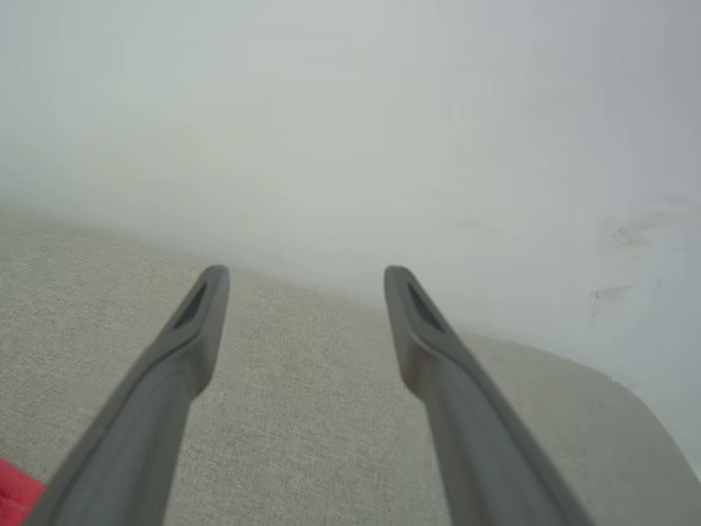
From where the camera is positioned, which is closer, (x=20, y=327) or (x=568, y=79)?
(x=20, y=327)

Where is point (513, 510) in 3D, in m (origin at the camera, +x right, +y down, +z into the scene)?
(0.023, 0.035, 0.059)

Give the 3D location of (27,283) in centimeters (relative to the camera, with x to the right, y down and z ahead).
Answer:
(-30.8, 2.0, 33.8)

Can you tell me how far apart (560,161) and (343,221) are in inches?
11.05

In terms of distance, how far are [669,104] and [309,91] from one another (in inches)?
16.12

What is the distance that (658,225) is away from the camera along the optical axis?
53.2cm

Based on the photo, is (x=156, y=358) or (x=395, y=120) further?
(x=395, y=120)

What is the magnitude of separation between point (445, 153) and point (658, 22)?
24.8cm

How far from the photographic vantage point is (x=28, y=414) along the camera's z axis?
23.6 centimetres

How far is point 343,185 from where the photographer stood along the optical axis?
21.57 inches

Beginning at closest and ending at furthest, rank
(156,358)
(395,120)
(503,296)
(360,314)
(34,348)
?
(156,358) → (34,348) → (360,314) → (395,120) → (503,296)

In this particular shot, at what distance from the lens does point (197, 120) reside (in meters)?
0.52

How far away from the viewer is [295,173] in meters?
0.54

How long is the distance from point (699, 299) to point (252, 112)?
0.65 metres

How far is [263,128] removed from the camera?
518mm

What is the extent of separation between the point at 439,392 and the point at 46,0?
684 mm

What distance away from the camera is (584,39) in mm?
445

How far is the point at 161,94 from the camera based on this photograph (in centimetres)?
50.8

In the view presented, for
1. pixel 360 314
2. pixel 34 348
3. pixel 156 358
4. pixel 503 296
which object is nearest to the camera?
pixel 156 358

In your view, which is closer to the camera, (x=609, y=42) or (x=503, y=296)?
(x=609, y=42)

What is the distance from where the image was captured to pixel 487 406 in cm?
7.3

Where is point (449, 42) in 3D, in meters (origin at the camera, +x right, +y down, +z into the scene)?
(0.111, -0.252, 0.455)

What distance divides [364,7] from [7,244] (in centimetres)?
48.0
